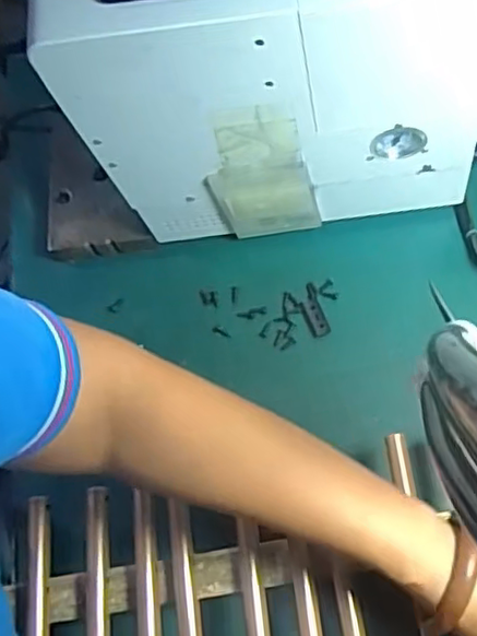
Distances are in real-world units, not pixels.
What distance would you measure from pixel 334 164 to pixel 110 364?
0.279 metres

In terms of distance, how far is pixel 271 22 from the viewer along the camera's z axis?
16.46 inches

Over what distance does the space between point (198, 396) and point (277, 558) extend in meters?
0.192

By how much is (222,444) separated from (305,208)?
0.928ft

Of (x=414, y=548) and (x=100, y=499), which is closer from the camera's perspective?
(x=414, y=548)

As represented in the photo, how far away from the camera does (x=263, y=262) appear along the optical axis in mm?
677

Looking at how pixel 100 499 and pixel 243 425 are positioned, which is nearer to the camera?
pixel 243 425

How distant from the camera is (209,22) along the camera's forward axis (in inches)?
16.46

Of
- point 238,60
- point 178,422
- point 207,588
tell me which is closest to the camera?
point 178,422

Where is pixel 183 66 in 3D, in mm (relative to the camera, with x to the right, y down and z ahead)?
(-33, -164, 453)

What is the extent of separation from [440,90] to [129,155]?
24.4cm

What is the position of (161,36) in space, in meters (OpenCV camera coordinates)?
(-0.045, -0.171, 0.427)

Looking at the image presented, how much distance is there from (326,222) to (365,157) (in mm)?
112

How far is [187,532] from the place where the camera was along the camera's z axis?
0.553 m

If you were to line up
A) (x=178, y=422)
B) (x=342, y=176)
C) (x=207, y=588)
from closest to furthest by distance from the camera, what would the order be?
1. (x=178, y=422)
2. (x=207, y=588)
3. (x=342, y=176)

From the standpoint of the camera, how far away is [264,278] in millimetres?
670

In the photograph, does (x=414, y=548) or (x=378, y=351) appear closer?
(x=414, y=548)

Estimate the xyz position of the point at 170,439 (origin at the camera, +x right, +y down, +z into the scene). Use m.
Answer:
(-0.037, 0.070, 0.407)

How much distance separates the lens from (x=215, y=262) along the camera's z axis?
27.10 inches

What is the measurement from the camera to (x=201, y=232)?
679 millimetres

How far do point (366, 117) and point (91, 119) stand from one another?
200 millimetres

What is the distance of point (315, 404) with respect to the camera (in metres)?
0.628

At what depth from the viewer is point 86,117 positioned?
1.659 feet
